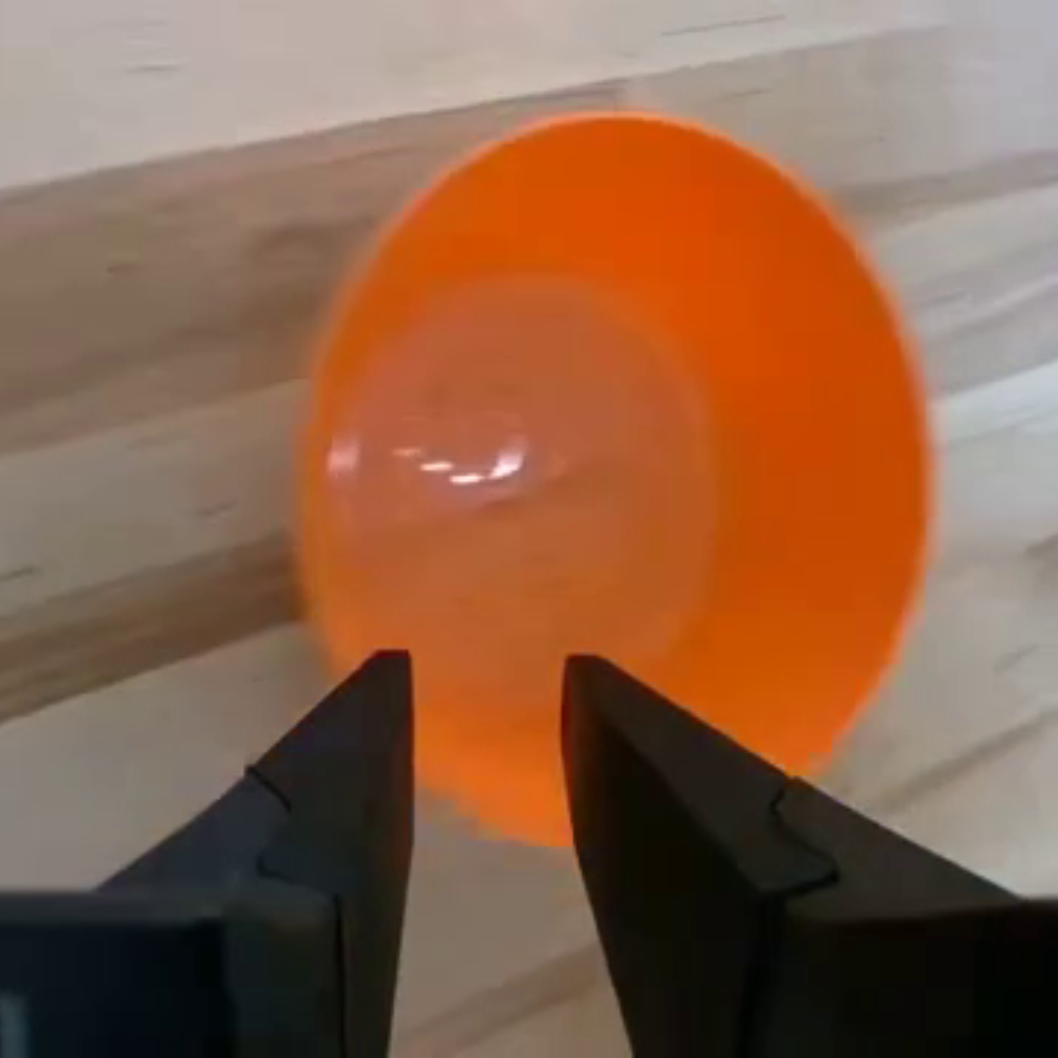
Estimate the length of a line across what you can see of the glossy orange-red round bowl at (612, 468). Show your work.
Real span ~ 11.9 cm
Opposite edges: (300, 563), (918, 370)
Span in pixels = sqrt((918 - 300)**2 + (563 - 370)**2) = 647 px
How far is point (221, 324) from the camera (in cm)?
17.7
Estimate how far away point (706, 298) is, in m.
0.189
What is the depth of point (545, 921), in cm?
20.8
